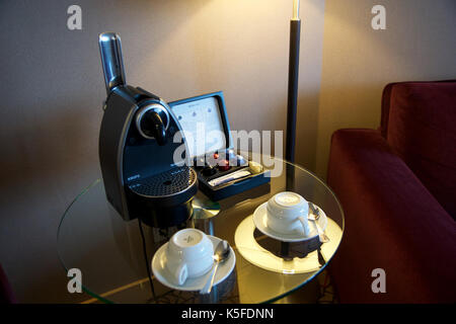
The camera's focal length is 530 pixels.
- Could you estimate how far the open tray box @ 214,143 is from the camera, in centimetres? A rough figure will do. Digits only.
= 116
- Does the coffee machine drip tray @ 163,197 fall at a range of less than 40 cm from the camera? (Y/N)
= N.
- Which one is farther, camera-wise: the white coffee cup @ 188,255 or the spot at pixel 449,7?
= spot at pixel 449,7
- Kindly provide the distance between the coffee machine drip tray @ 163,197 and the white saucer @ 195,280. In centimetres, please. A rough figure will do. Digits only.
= 17
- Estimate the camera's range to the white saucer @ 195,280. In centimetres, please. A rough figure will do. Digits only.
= 84
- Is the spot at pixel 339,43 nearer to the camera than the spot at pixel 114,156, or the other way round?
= spot at pixel 114,156
